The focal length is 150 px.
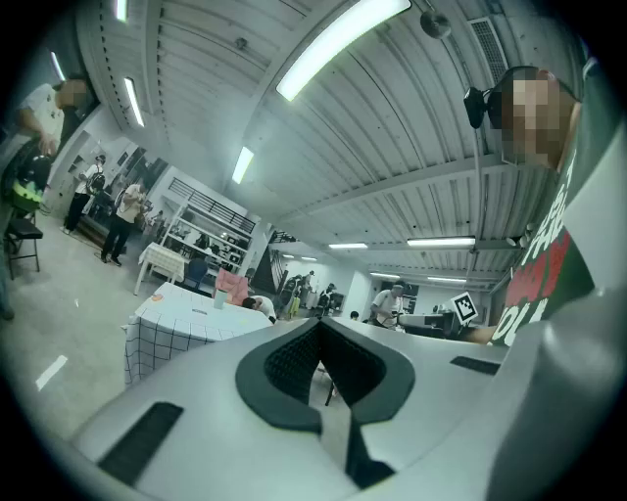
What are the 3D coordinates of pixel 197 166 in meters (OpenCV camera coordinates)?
(-3.162, -2.178, 3.064)

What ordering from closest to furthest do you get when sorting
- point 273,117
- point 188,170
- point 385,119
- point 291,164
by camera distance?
point 385,119, point 273,117, point 291,164, point 188,170

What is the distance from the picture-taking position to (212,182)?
12.024 feet

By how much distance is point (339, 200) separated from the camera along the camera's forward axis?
2633 mm

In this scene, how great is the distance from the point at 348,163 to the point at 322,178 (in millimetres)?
586

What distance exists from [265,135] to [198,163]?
100.06 inches

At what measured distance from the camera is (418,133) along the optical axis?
1.153 meters

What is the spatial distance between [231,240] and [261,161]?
2119mm

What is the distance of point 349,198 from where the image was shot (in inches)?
95.95

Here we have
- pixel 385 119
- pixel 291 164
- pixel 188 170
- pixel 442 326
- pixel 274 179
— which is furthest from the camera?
pixel 188 170

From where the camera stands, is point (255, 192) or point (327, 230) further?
point (327, 230)

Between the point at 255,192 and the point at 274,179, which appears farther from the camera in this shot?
the point at 255,192

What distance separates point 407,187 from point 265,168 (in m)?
2.470

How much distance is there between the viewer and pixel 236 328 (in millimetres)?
701

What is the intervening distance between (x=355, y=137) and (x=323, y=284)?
4929mm

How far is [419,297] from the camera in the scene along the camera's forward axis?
492.7 cm

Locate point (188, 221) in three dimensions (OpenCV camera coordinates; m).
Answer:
(-2.958, -0.610, 2.821)

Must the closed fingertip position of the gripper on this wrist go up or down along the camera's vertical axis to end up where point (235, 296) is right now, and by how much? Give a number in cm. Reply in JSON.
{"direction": "down", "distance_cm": 88.1}

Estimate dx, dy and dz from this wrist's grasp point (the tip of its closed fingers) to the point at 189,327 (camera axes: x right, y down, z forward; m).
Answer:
(-0.547, 0.290, 0.367)

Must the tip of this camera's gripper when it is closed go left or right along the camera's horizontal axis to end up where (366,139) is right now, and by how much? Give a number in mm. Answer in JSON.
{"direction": "right", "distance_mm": 608}

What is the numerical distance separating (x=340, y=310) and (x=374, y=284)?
172.2cm

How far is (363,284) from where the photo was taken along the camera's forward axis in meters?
5.419

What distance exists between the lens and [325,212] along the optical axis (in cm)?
348.4

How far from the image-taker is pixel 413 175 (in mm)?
1593

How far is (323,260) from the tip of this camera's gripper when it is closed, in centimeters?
584.7

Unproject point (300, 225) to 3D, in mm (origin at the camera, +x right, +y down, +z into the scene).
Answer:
(-488, -723, 4762)
